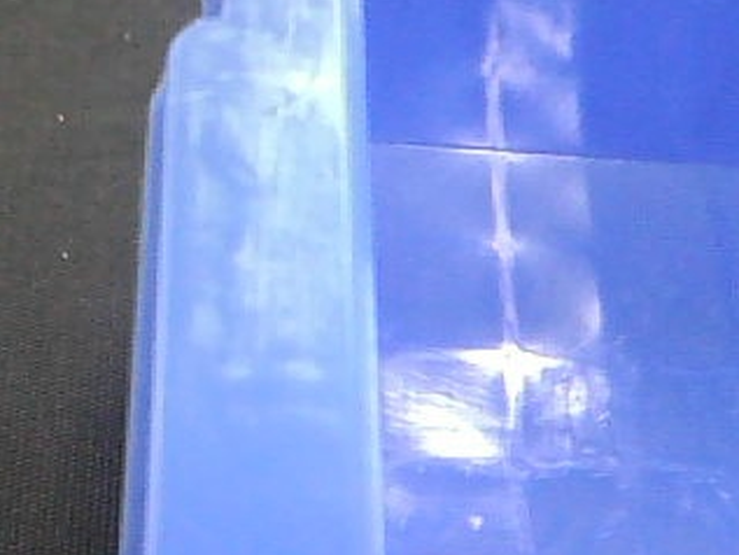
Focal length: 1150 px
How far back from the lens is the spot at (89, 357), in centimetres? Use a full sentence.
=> The distance from the camera to the spot at (89, 357) is 34.8 cm.
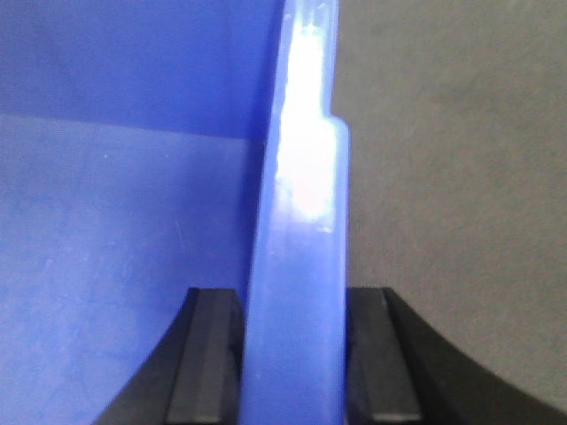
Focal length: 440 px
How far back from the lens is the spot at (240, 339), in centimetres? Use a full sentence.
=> The distance from the camera to the spot at (240, 339) is 10.5 cm.
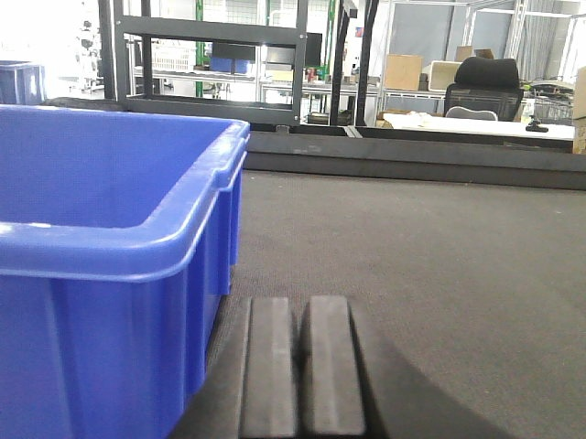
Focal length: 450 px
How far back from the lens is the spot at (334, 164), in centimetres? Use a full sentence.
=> The distance from the camera to the spot at (334, 164) is 97.5 cm.
